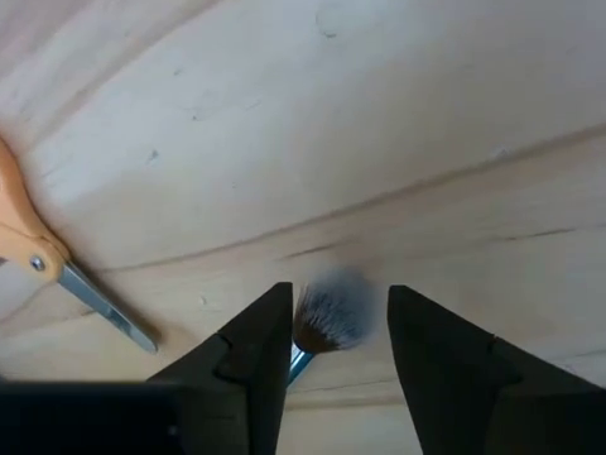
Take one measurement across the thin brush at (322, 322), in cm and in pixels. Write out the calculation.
Physical size ≈ 2.2 cm
Edge pixels: (303, 290), (338, 349)
Size in pixels = √((338 - 303)² + (349 - 290)²) = 69 px
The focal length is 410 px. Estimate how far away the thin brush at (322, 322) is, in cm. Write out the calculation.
Depth = focal length × physical size / size in pixels = 410 × 2.2 / 69 = 13.1 cm
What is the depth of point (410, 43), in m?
0.09
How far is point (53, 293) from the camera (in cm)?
17.6
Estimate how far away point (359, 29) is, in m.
0.09
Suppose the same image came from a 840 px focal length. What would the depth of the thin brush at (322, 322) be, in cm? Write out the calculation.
Depth = focal length × physical size / size in pixels = 840 × 2.2 / 69 = 26.8 cm
